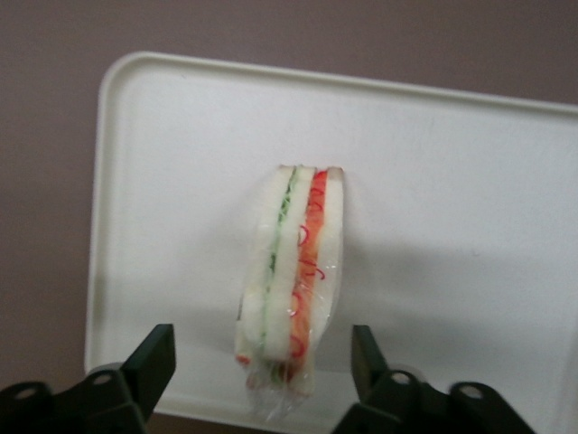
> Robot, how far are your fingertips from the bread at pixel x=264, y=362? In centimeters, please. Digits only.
2.8
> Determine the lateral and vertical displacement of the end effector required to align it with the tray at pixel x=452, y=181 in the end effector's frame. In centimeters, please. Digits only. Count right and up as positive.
[12.5, 6.6]
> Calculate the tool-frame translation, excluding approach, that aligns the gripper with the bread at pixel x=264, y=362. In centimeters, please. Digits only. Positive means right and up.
[-0.2, -2.4]
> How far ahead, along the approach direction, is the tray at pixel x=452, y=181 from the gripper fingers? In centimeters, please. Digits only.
9.2
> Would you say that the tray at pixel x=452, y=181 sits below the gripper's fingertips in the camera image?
no
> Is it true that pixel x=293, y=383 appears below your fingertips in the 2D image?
yes
